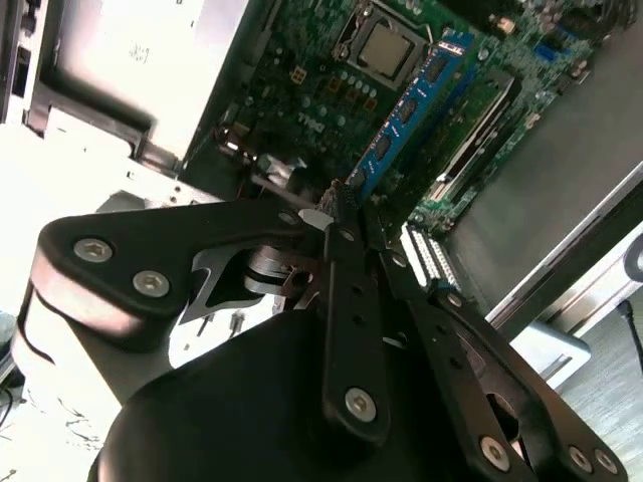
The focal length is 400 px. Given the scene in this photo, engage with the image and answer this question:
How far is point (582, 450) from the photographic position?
8.5 centimetres

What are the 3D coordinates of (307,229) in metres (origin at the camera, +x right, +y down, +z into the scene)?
(-0.004, -0.003, 0.128)

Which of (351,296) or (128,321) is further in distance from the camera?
(351,296)

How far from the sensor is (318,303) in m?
0.096

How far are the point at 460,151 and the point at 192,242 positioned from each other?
0.264m

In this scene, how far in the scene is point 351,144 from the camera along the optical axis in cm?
37.3

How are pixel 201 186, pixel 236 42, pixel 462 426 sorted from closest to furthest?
pixel 462 426, pixel 236 42, pixel 201 186

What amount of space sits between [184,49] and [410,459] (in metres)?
0.208

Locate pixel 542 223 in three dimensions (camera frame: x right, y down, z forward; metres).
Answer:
(0.173, -0.011, 0.308)

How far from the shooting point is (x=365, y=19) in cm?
31.7

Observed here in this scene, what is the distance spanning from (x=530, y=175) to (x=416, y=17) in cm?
16.5

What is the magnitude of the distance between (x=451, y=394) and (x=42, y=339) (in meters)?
0.083

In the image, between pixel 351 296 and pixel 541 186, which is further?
pixel 541 186

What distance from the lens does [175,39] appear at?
0.200m

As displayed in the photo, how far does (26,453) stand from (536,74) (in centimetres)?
251.3

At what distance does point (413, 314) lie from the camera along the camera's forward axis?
3.84 inches

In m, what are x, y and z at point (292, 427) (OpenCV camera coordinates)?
(-0.005, 0.031, 0.065)

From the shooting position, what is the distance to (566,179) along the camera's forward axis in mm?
304

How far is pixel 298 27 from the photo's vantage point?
0.323m

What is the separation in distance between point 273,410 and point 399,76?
1.077ft

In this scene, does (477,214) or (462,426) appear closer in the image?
(462,426)

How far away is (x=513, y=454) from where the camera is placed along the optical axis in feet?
0.230

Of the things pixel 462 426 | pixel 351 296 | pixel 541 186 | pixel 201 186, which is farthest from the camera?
pixel 541 186
